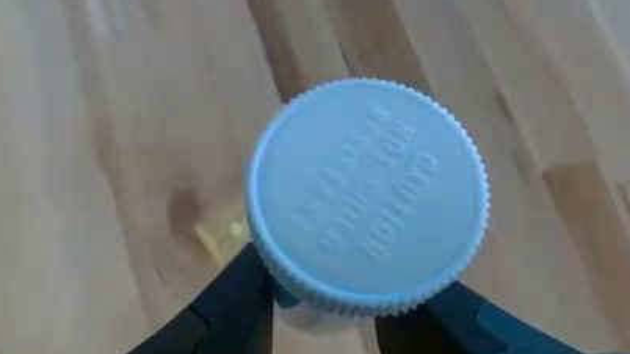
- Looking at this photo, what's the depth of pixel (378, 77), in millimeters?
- 295 millimeters
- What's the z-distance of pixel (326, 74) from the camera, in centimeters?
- 28.7 centimeters
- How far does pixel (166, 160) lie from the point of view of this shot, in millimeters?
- 252 millimeters
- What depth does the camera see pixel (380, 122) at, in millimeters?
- 64 millimeters
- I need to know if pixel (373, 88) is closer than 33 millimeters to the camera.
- No
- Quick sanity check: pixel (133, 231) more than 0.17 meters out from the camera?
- Yes
